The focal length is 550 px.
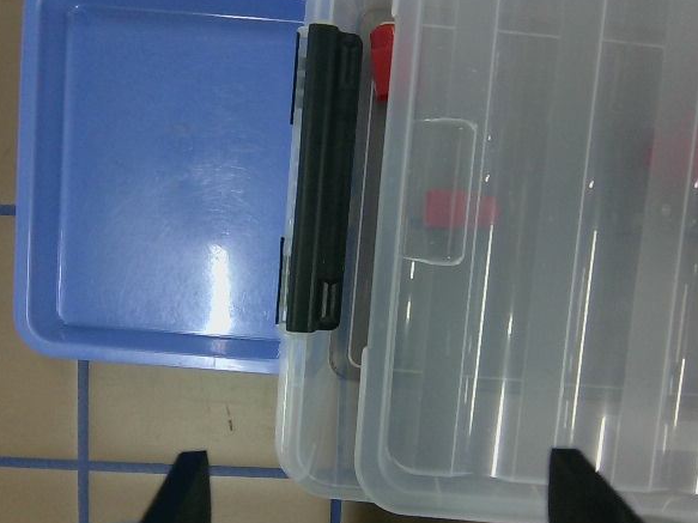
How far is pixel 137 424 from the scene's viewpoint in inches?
20.13

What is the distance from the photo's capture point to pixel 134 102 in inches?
19.05

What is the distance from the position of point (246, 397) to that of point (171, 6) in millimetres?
352

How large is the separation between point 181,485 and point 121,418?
0.434m

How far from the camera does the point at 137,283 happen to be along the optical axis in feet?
1.634

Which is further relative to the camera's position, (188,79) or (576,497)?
(188,79)

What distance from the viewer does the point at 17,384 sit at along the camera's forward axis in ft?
1.667

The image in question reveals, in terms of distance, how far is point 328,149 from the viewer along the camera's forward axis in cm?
32.1

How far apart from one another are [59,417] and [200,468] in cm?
45.3

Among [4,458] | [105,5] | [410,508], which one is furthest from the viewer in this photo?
[4,458]

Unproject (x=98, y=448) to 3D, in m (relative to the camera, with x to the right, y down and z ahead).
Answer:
(-0.233, 0.174, 0.513)

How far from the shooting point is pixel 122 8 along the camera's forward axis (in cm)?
47.5

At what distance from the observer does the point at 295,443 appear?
33.4 centimetres

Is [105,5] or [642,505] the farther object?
[105,5]

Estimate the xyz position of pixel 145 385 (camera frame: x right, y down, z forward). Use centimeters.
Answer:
(-18.7, 11.4, 50.7)

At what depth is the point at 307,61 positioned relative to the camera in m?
0.317

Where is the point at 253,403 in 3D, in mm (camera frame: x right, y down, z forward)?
(-88, 131, 511)

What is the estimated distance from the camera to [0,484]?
0.517 m

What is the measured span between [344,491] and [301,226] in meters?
0.161

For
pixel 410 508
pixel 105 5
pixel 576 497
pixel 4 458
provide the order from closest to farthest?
pixel 576 497 < pixel 410 508 < pixel 105 5 < pixel 4 458

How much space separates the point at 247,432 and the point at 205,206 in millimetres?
211

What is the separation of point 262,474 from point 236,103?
13.38 inches
